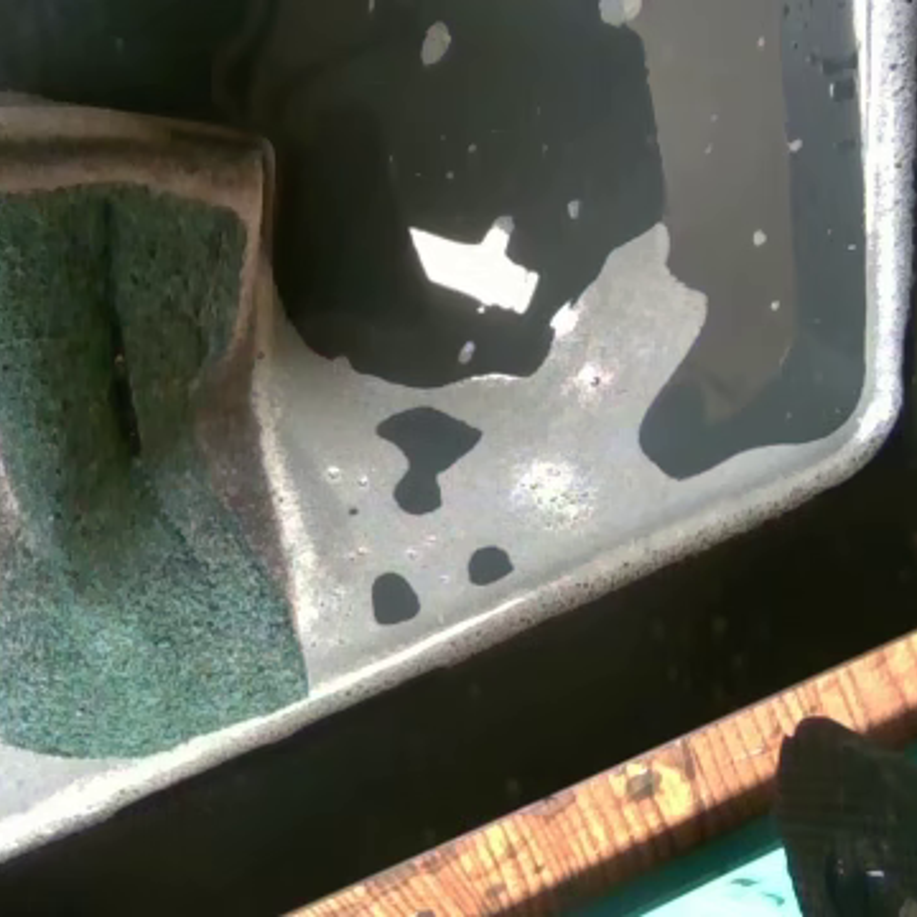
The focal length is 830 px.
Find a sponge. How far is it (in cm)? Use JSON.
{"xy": [49, 253], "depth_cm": 9.5}
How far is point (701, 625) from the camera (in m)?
0.169
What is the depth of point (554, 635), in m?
0.178
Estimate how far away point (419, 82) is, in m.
0.120
